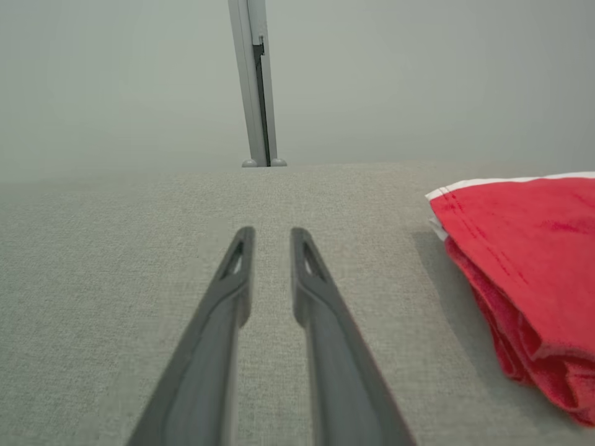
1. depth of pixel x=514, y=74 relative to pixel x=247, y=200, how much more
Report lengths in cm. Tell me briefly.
23.7 cm.
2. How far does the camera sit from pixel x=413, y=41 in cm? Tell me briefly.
That's 56.3 cm.
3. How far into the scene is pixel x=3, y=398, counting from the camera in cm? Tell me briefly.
Roughly 17.5 cm.
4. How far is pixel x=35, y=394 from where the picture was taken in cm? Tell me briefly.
About 17.7 cm.
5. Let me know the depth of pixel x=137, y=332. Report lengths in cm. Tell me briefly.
The depth is 20.9 cm.
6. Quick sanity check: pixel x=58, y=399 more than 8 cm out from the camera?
Yes
